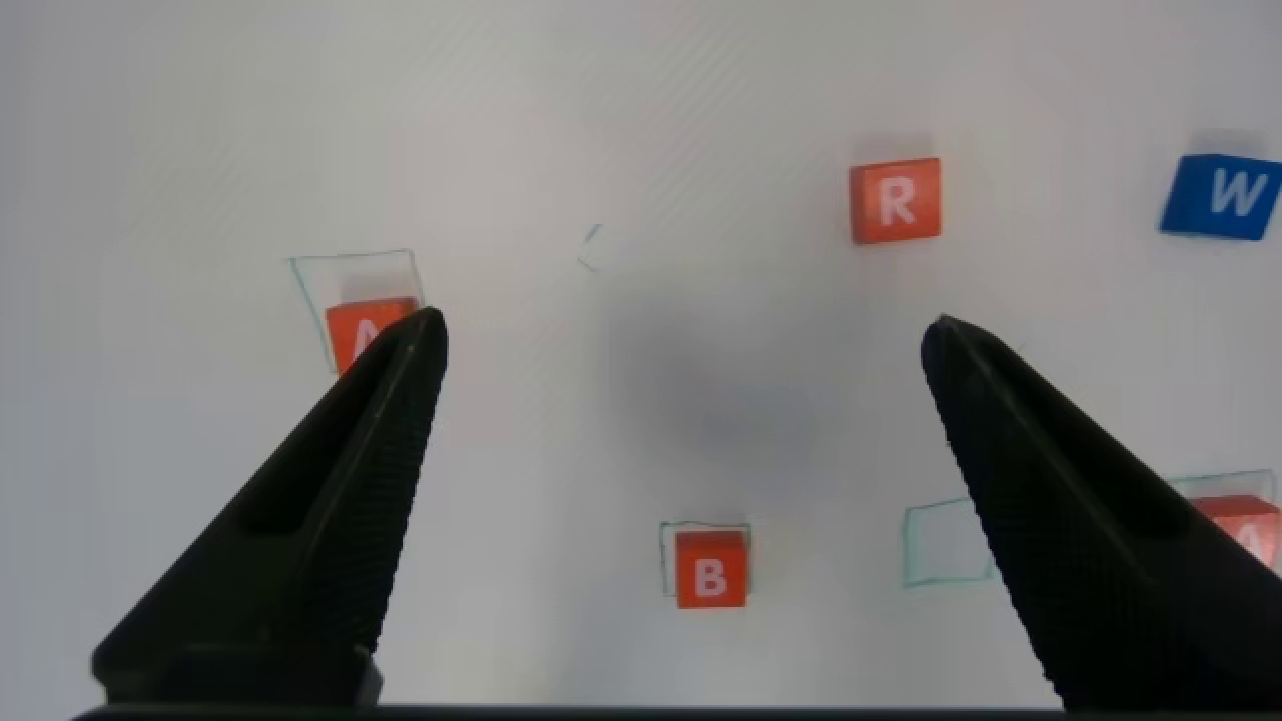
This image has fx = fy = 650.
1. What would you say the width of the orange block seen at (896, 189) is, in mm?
32 mm.
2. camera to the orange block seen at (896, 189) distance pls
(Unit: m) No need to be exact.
0.24 m.
